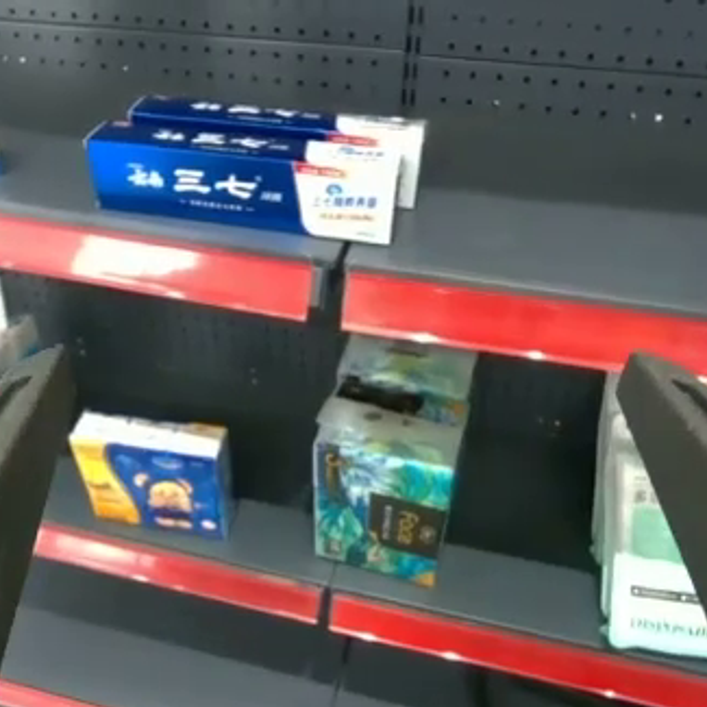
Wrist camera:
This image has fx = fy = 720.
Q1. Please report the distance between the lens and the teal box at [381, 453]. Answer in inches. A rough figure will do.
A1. 26

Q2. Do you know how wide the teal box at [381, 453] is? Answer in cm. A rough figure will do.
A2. 13

